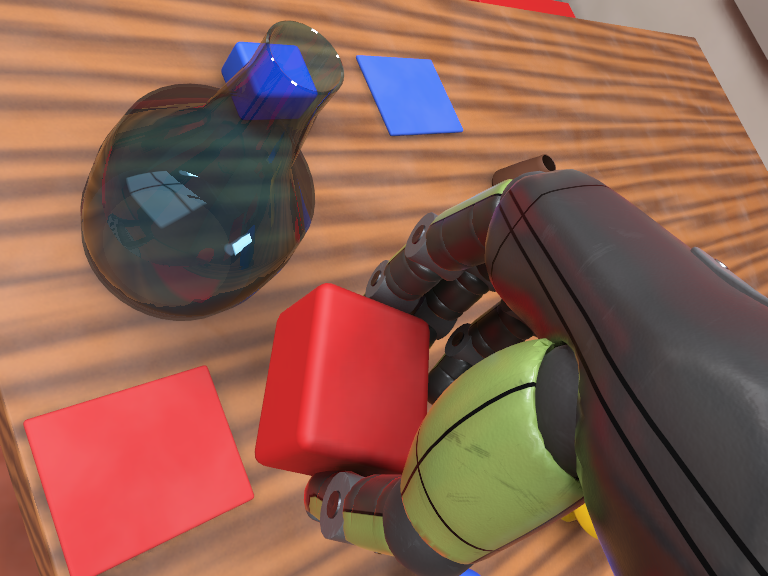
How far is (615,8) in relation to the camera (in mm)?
1802

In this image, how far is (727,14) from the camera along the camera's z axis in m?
1.594

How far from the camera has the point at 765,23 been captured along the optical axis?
1499 millimetres

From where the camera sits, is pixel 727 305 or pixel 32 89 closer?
pixel 727 305

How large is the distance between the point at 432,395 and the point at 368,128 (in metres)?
0.319

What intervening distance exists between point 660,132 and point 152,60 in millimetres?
661

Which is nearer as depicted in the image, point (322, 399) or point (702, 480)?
point (702, 480)

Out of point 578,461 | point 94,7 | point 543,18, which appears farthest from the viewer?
point 543,18

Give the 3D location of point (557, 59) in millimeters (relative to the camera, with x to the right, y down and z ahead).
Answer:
(203, -267, 709)

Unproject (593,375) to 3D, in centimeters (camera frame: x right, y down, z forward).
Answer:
(3.0, 1.3, 8.8)

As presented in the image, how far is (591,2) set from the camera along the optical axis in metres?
1.851

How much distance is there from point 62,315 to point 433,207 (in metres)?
0.285

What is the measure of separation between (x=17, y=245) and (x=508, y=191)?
26.7 centimetres

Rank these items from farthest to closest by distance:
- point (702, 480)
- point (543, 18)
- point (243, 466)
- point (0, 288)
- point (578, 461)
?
point (543, 18) → point (243, 466) → point (0, 288) → point (578, 461) → point (702, 480)

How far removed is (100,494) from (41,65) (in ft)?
0.784

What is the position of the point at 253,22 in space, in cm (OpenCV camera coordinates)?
(-9.7, -19.7, 45.1)

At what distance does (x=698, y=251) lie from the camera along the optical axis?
0.105 meters

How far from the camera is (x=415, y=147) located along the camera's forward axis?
0.504m

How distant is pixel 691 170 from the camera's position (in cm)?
81.3

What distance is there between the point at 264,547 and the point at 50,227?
0.655ft

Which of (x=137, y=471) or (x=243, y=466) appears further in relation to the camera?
(x=243, y=466)

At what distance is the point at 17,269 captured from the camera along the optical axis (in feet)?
0.976

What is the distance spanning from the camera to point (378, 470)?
16.9 cm
